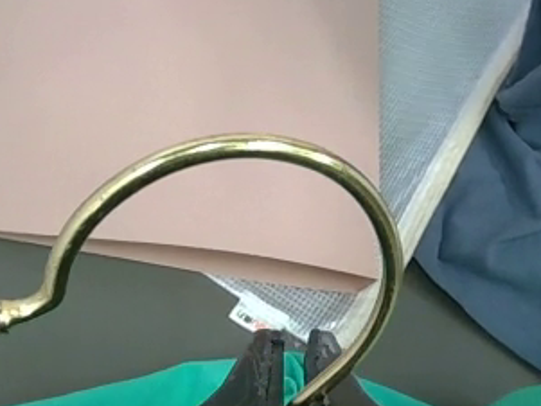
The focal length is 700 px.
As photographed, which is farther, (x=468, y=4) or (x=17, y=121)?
(x=468, y=4)

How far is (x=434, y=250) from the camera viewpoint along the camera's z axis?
377 mm

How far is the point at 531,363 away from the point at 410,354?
0.070m

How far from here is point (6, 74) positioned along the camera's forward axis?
0.385 metres

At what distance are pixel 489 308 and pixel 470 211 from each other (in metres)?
0.054

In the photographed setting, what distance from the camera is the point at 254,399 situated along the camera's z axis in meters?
0.101

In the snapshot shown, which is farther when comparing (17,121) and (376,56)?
(376,56)

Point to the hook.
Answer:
(230, 148)

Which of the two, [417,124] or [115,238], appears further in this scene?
[417,124]

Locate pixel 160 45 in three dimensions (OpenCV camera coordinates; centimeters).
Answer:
(-6.2, -8.8, 40.7)

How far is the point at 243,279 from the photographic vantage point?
359 mm

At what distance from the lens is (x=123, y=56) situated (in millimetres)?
400

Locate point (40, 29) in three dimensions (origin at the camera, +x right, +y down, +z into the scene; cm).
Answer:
(-12.8, -9.6, 40.4)

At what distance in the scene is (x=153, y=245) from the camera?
0.343 metres

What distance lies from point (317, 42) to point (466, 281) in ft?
0.546

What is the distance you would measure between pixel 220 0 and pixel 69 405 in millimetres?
254

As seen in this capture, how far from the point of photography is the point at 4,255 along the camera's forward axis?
342 mm

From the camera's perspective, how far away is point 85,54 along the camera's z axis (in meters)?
0.398
